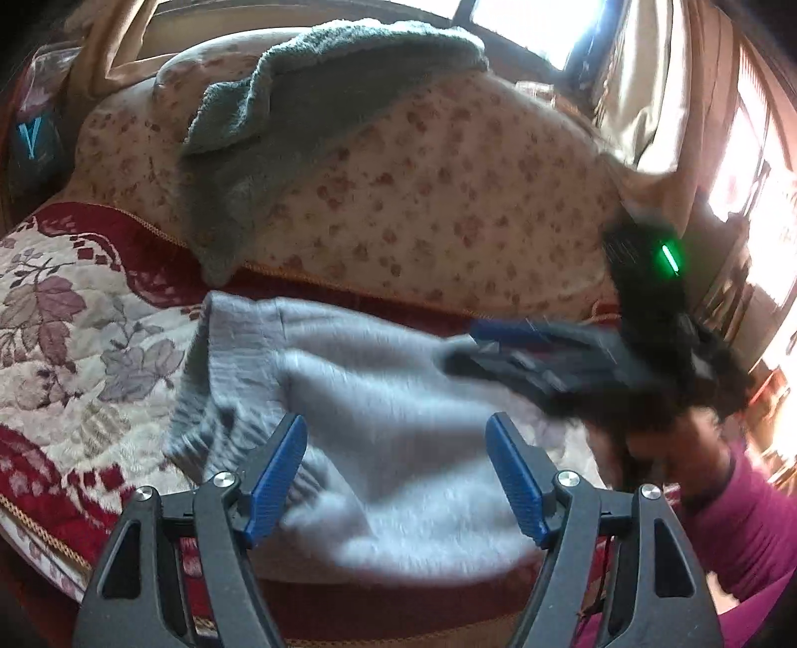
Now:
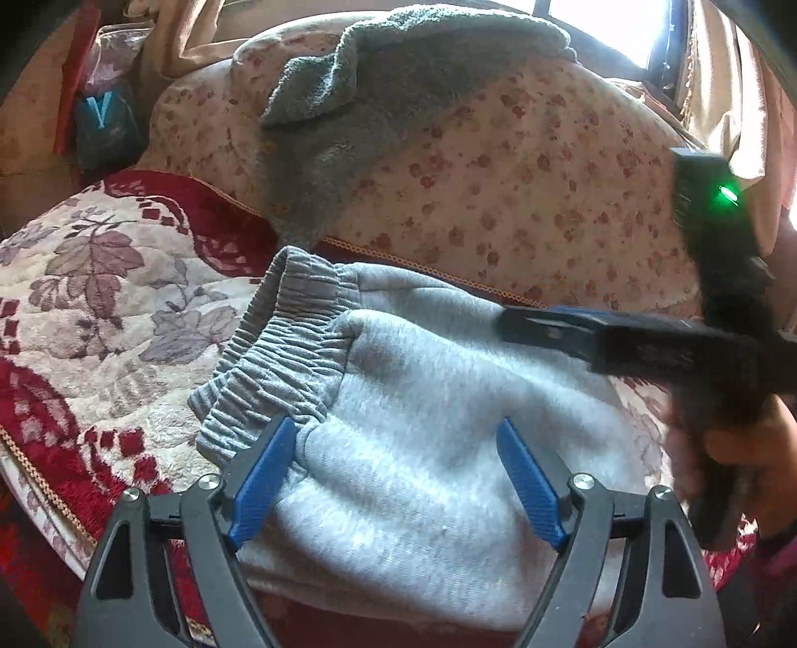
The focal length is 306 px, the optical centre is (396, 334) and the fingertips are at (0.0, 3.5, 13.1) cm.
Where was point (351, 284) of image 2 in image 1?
[275, 322]
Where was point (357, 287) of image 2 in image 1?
[281, 322]
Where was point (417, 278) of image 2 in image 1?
[335, 312]
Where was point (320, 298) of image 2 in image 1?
[249, 338]
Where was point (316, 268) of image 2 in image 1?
[242, 312]
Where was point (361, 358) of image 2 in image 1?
[301, 391]
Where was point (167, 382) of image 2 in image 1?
[129, 419]
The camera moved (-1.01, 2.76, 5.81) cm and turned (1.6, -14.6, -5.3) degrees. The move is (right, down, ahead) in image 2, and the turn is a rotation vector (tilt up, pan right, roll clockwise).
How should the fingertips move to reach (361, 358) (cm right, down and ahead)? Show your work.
Match in image 1: (301, 391)
Lens distortion: too large to triangulate
Depth by eye ≈ 14.4 cm
Right of the camera = (x - centre x) * depth / focal length = (361 - 396) * 14.4 / 306 = -1.6 cm
Down from the camera = (y - centre y) * depth / focal length = (358 - 334) * 14.4 / 306 = 1.1 cm
From the fingertips = (right, down, depth) - fingertips = (-1.6, 1.1, 14.4) - (0.0, 3.5, 13.1) = (-1.6, -2.4, 1.3) cm
Would the fingertips close on that exact spot? no
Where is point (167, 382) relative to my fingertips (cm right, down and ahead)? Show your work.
Match in image 1: (129, 419)
Lens distortion: too large to triangulate
Depth by eye ≈ 22.6 cm
Right of the camera ≈ -21.6 cm
Down from the camera ≈ 4.5 cm
From the fingertips = (right, down, depth) - fingertips = (-21.6, 4.5, 22.6) - (0.0, 3.5, 13.1) = (-21.6, 1.0, 9.5) cm
Would the fingertips close on that exact spot? no
